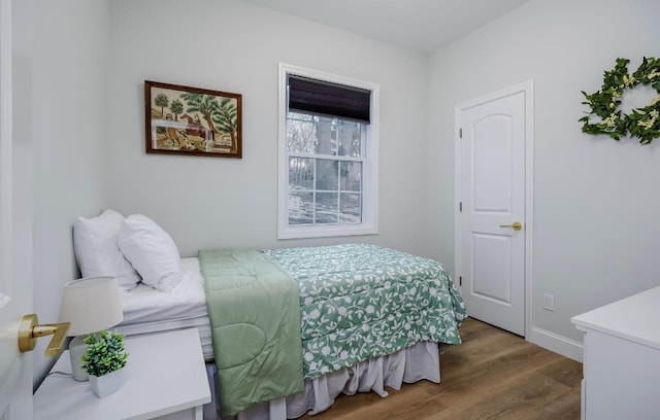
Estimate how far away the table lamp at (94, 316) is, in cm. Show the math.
Opposite edges: (81, 278), (86, 380)
Physical span ≈ 32.1 cm
Apparent span = √((86 − 81)² + (380 − 278)²) = 102 px
Focal length ≈ 320 px
Distance = focal length × physical span / apparent span = 320 × 32.1 / 102 = 100.7 cm
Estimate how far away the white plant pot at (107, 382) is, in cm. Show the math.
Opposite edges: (90, 385), (125, 376)
Physical span ≈ 11.6 cm
Apparent span = √((125 − 90)² + (385 − 376)²) = 36 px
Distance = focal length × physical span / apparent span = 320 × 11.6 / 36 = 103.1 cm
